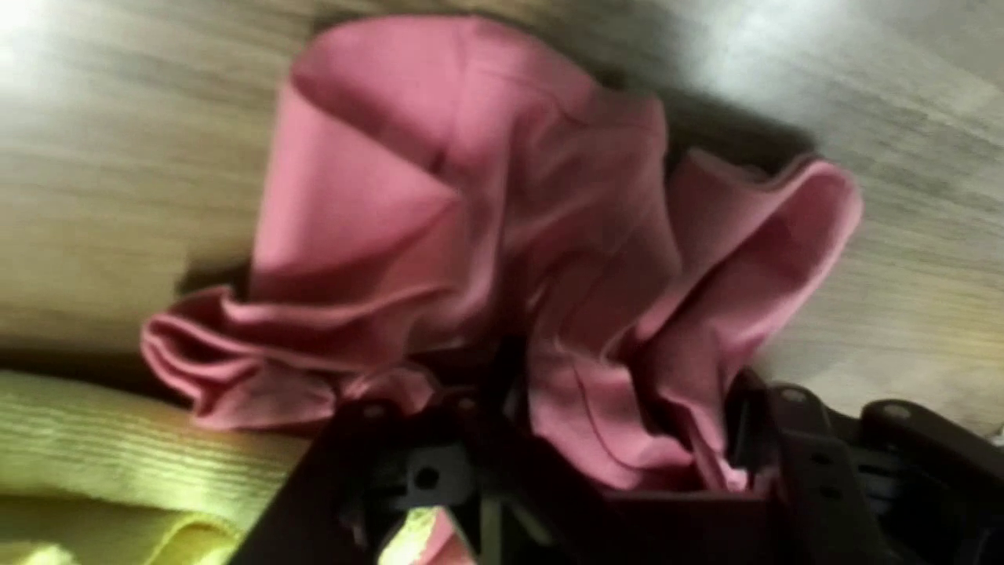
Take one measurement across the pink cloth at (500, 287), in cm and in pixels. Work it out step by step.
Physical size ≈ 10.8 cm
Opposite edges: (266, 188), (729, 384)
Size in the image = √((729 - 266)² + (384 - 188)²) = 503 px
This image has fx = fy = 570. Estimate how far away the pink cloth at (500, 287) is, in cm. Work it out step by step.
Depth = focal length × physical size / size in the image = 570 × 10.8 / 503 = 12.2 cm
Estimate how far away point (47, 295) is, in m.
0.115
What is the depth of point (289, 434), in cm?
13.7
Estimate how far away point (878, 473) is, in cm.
11.4
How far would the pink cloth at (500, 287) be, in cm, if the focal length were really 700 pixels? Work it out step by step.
Depth = focal length × physical size / size in the image = 700 × 10.8 / 503 = 15.0 cm
